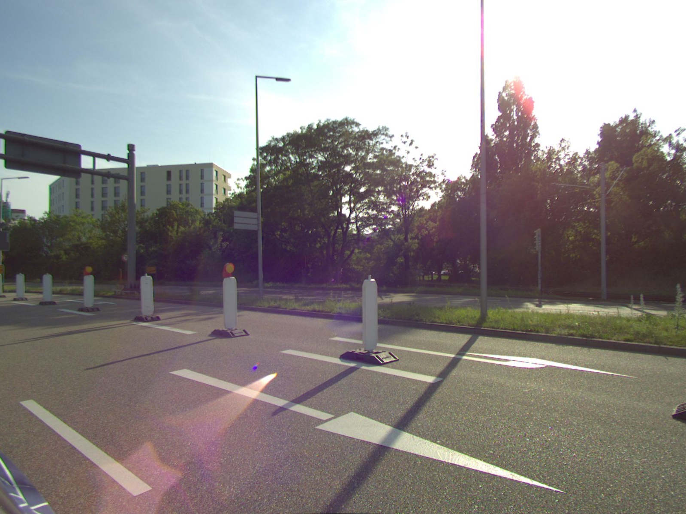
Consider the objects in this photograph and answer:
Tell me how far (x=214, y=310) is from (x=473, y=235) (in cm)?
3517

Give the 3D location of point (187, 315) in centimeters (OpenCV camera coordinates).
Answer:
(-465, 171, 1283)

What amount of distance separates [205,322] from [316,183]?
2250 centimetres

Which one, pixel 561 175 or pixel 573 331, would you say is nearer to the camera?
pixel 573 331

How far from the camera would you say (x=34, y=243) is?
61192 mm

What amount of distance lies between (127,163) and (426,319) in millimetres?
17592

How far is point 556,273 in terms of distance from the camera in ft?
105

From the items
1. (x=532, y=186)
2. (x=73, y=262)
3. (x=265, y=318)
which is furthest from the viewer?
(x=73, y=262)

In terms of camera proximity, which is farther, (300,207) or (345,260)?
(345,260)

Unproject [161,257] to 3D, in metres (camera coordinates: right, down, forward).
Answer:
(-19.64, 0.04, 46.37)

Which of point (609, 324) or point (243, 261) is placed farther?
point (243, 261)

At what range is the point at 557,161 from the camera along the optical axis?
41631 millimetres

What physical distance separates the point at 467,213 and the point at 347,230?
16184 millimetres

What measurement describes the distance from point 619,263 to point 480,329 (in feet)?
87.2

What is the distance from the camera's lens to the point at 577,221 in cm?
3894

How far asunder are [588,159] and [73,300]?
43706mm

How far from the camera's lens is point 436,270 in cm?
6745

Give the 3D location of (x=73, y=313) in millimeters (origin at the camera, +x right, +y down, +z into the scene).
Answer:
(-9002, 1839, 14326)

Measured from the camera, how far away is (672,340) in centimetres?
676

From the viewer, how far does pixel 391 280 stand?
28.7m

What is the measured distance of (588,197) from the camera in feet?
107

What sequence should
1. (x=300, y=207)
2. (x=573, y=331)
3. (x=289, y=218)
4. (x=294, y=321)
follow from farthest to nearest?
1. (x=289, y=218)
2. (x=300, y=207)
3. (x=294, y=321)
4. (x=573, y=331)

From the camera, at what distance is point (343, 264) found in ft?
115
